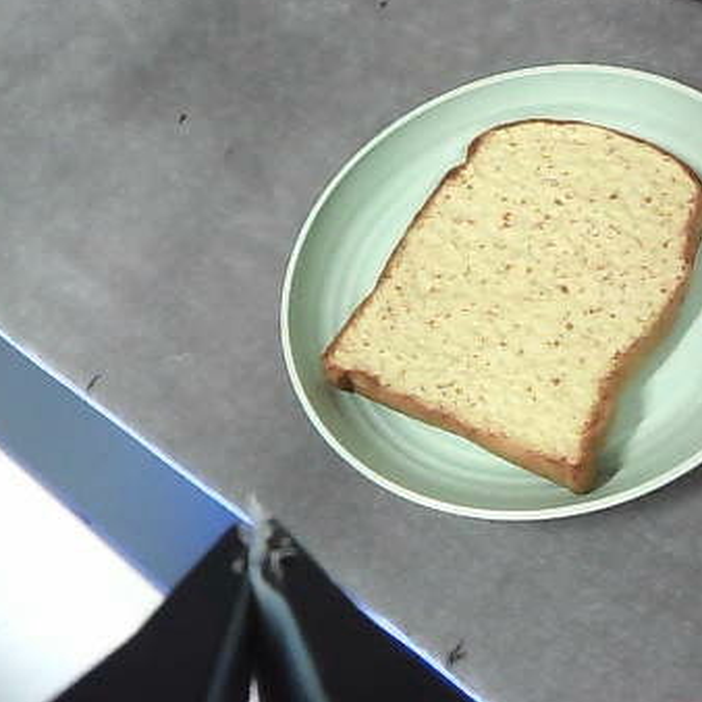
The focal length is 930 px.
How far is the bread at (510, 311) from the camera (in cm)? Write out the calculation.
Actual span ~ 14.0 cm
Edges: (453, 430), (599, 127)
Span in pixels = sqrt((599 - 453)**2 + (430 - 127)**2) = 336 px
Depth = focal length * actual span / span in pixels = 930 * 14.0 / 336 = 38.8 cm
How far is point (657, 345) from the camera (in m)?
0.35
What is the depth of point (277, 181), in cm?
46.6
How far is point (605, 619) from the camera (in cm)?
32.8
